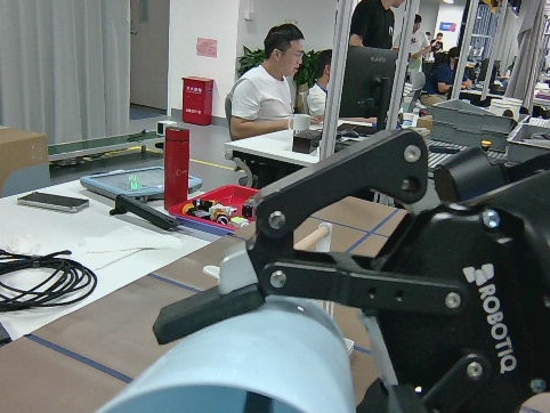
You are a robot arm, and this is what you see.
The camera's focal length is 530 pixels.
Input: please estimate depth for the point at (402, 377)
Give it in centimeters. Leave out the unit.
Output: 18.0
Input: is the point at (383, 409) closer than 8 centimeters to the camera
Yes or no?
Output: no
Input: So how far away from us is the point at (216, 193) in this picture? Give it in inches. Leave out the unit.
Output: 60.5
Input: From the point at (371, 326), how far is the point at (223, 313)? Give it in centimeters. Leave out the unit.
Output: 5.1
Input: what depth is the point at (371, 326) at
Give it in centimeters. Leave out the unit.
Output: 17.8
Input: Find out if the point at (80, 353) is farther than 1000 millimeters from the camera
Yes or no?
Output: no
